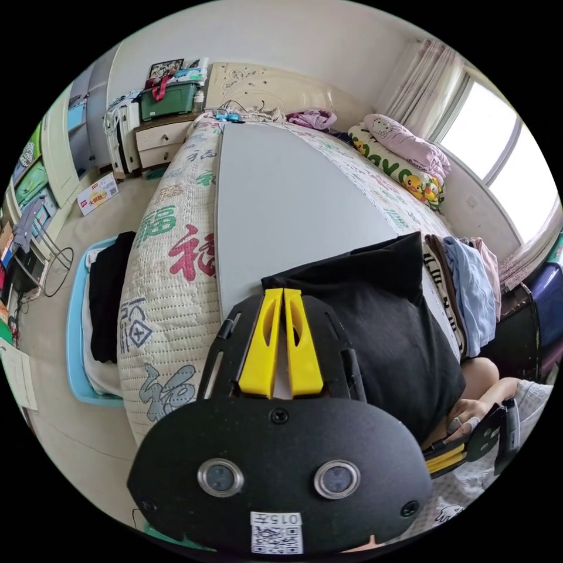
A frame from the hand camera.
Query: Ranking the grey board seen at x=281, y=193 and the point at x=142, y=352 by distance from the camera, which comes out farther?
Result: The grey board seen at x=281, y=193.
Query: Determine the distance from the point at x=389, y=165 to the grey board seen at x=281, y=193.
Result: Approximately 1.331m.
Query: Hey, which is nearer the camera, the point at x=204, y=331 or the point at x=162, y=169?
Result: The point at x=204, y=331.
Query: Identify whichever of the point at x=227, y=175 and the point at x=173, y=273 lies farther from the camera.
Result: The point at x=227, y=175.
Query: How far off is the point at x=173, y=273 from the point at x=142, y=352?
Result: Approximately 0.122m.
